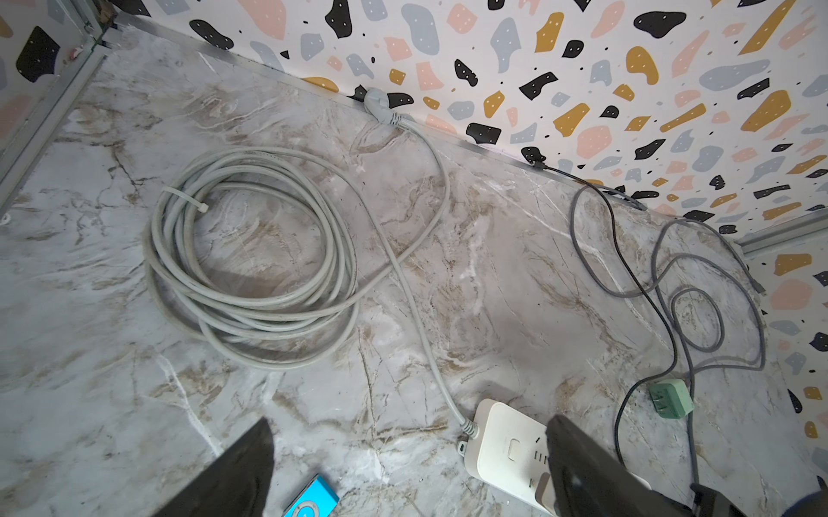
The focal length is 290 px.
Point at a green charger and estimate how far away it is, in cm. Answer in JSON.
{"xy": [668, 392], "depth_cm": 39.7}
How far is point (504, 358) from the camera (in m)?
0.365
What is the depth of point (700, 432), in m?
0.424
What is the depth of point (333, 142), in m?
0.391
